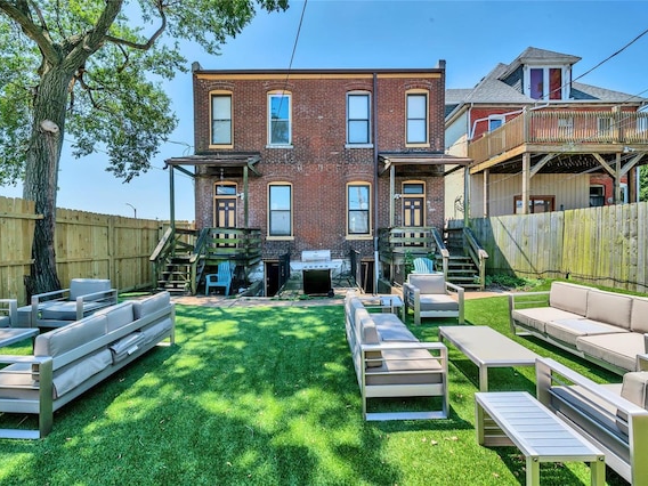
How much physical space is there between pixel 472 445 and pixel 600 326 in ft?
9.53

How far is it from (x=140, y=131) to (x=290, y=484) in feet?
49.2

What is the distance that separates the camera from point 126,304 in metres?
4.10

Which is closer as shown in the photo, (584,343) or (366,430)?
(366,430)

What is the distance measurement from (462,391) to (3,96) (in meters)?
15.5

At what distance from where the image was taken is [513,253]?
1059cm

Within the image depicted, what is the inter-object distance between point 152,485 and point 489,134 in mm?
15619

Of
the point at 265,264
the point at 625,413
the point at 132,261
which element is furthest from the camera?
the point at 265,264

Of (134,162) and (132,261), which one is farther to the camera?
(134,162)

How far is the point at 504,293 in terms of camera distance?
8679mm

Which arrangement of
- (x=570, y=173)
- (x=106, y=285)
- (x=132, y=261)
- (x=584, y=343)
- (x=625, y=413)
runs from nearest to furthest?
1. (x=625, y=413)
2. (x=584, y=343)
3. (x=106, y=285)
4. (x=132, y=261)
5. (x=570, y=173)

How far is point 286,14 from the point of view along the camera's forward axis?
8272mm

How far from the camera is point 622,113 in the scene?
38.6 feet

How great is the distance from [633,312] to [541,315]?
3.57 ft

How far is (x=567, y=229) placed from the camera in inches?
344

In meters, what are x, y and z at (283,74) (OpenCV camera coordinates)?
(-1.58, -6.54, 12.35)

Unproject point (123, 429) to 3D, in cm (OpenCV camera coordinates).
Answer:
(-182, 169, 285)

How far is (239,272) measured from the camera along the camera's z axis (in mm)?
10519

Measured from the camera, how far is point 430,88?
1260 centimetres

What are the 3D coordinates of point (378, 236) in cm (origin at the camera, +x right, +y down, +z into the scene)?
(207, -24, 1227)

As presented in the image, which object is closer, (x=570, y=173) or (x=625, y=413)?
(x=625, y=413)

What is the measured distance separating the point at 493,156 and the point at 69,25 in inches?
649

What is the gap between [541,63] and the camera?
15931 millimetres
